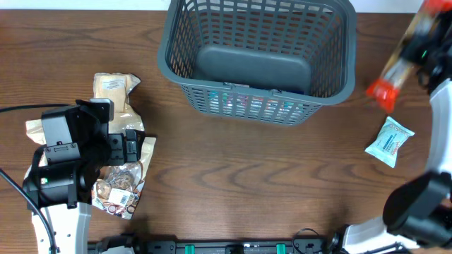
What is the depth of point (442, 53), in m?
0.569
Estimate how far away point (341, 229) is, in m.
0.729
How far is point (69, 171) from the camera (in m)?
0.446
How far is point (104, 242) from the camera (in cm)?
68.8
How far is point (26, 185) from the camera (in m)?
0.451
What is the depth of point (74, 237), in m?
0.425
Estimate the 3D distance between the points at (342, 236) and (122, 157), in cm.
49.6
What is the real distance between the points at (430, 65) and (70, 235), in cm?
61.7
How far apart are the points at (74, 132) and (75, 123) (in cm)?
1.6
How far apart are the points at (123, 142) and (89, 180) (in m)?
0.151
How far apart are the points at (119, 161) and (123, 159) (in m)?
0.011
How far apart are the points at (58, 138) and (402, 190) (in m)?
0.522
